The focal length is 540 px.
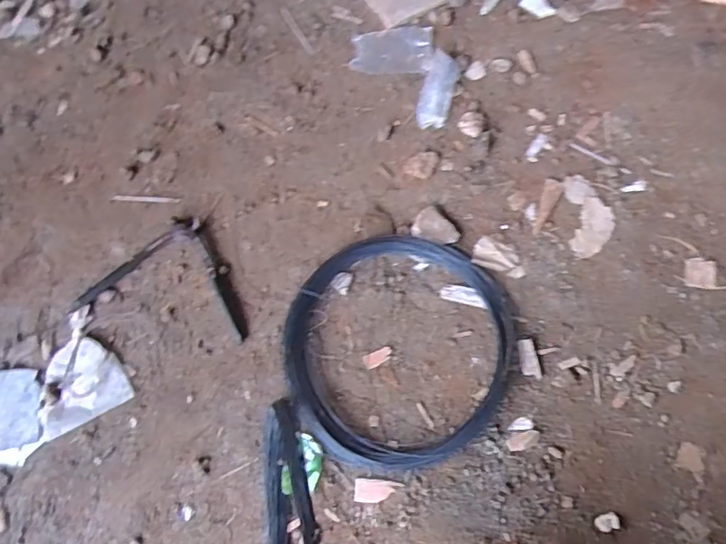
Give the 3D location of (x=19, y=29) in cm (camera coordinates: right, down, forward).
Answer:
(-64.7, -45.6, 100.9)

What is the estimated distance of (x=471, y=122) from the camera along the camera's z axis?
2.796ft

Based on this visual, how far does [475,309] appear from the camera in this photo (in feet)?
2.40

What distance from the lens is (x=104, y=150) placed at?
35.59 inches

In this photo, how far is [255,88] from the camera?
3.001 ft

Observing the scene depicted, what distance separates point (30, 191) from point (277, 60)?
0.47 m

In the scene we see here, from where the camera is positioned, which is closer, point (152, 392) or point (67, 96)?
point (152, 392)

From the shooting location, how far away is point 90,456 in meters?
0.70

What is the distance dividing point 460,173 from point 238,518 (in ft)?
1.89

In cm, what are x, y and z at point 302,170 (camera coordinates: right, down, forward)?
(-9.6, -16.2, 85.6)

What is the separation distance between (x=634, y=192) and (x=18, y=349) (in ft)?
3.05

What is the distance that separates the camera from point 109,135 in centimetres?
91.5

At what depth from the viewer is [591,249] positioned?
0.76 meters

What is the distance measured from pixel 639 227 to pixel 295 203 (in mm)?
507

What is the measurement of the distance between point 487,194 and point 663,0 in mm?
522

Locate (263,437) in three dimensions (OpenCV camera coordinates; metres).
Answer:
(-0.127, 0.212, 0.684)

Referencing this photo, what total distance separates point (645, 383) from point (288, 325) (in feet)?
1.54

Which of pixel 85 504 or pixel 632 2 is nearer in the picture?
pixel 85 504

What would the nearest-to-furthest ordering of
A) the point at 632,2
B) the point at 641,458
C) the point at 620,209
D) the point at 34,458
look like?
the point at 641,458
the point at 34,458
the point at 620,209
the point at 632,2

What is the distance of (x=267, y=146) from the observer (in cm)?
87.7

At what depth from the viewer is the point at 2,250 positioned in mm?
837

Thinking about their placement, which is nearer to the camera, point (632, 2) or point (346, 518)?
point (346, 518)

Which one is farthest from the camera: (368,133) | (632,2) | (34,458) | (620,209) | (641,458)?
(632,2)
